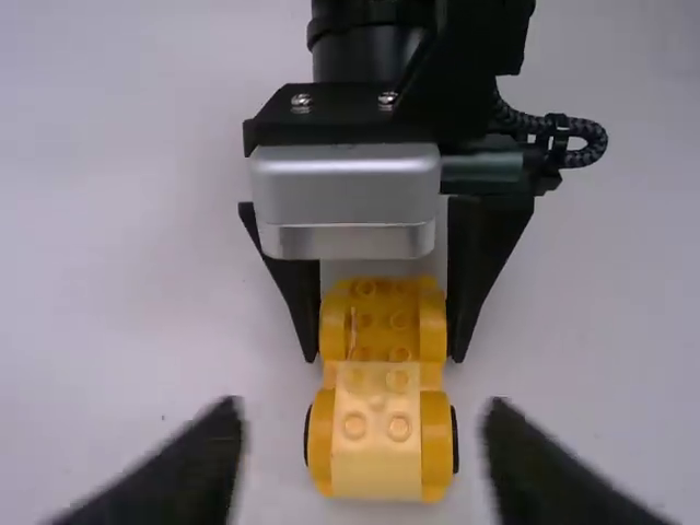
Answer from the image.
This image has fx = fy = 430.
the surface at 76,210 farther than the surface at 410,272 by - 4.8 centimeters
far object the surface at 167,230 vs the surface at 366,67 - The surface at 167,230
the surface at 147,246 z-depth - 25.5 centimeters
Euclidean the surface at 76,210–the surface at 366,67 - 22.9 centimeters
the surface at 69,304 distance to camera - 24.2 centimeters
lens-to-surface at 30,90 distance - 34.5 centimeters
